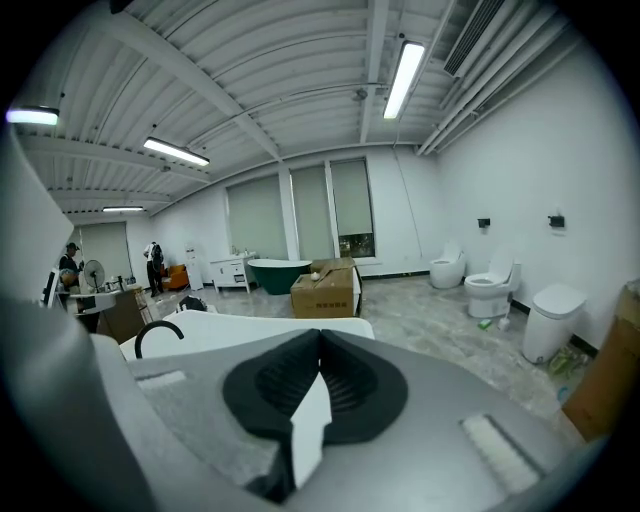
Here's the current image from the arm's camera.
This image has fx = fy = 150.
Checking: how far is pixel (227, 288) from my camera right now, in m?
Pixel (227, 288) sits about 3.407 m away.
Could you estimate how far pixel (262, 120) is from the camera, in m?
Depth: 1.796 m.
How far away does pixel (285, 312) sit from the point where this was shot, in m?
2.083 m, roughly.
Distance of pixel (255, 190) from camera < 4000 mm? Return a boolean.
True
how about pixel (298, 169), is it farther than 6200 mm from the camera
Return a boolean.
False
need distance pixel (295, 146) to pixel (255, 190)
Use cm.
I get 136.9 cm.
